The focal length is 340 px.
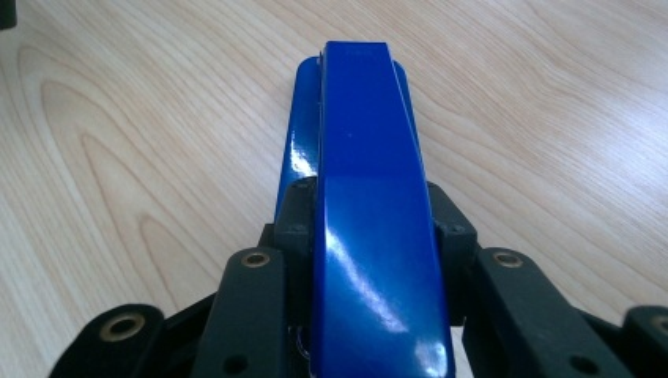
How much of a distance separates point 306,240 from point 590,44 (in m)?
0.194

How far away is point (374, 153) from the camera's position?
8.5cm

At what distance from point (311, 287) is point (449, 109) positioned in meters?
0.114

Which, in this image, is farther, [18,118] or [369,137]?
[18,118]

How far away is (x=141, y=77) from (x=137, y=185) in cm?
5.7

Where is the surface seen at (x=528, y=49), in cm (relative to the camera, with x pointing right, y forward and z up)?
(10.0, 17.4, 7.1)

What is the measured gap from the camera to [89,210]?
12.9 centimetres

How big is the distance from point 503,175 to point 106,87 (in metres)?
0.179

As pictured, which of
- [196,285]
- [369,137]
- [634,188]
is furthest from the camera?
[634,188]

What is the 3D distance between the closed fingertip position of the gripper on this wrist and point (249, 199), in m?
0.046

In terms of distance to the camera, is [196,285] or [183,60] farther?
[183,60]

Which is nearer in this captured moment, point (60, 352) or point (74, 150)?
point (60, 352)

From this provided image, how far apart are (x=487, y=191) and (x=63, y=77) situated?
0.195 meters

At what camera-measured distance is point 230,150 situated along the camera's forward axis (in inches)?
5.60

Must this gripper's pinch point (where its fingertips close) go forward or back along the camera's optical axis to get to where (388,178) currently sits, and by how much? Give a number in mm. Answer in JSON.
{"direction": "back", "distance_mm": 31}

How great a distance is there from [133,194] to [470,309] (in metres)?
0.125

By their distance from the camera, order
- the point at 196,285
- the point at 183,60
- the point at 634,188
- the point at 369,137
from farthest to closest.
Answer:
the point at 183,60 > the point at 634,188 > the point at 196,285 > the point at 369,137

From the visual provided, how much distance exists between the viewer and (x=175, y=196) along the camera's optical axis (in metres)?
0.132

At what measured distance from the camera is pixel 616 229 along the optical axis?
13.2cm

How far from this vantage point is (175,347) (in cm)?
6.3

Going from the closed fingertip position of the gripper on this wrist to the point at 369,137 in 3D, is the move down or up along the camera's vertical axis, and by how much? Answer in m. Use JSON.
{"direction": "up", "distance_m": 0.020}

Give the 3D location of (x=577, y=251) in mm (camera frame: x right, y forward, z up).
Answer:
(91, 127, -23)

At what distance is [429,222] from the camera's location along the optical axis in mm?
75

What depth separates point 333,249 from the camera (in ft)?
0.233

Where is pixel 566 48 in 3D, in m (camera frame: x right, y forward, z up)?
(0.121, 0.176, 0.073)

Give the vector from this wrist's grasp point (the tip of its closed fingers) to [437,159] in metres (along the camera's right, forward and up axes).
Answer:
(0.035, 0.031, 0.019)

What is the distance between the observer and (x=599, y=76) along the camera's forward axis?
16.8 centimetres
